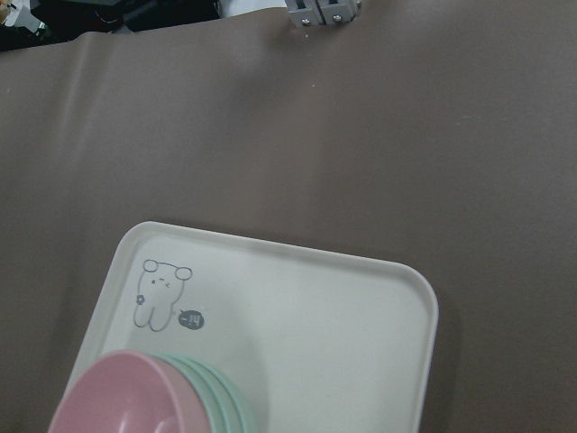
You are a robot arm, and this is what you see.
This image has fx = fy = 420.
### Determine whether the spot at x=63, y=222 is located at a distance greater than 91 cm from the camera.
no

### Not the pixel distance, the real one: how far is the spot at x=335, y=408 from the spot at x=343, y=205 in cm? Round it.
Around 16 cm, point to point.

### Let me know the depth of the spot at x=106, y=169. (in cm) Round it.
Approximately 48 cm.

### I need to know which of the spot at x=257, y=43 and the spot at x=335, y=408 is farther from the camera.
I think the spot at x=257, y=43.

